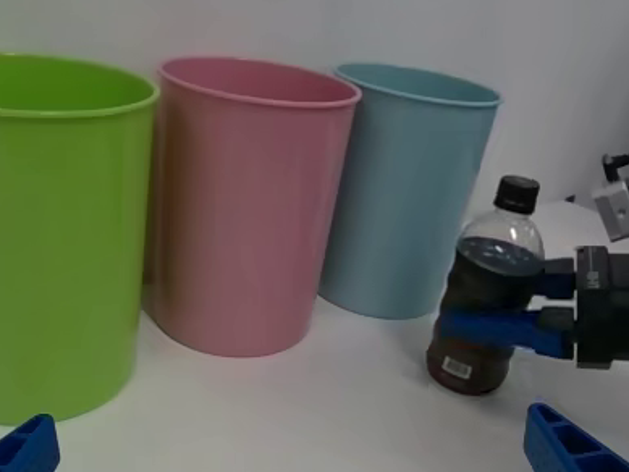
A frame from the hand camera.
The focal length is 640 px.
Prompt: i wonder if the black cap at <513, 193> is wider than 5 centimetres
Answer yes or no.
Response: No.

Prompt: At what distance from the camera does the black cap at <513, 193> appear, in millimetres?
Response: 467 millimetres.

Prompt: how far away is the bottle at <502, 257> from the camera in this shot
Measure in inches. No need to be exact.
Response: 18 inches.

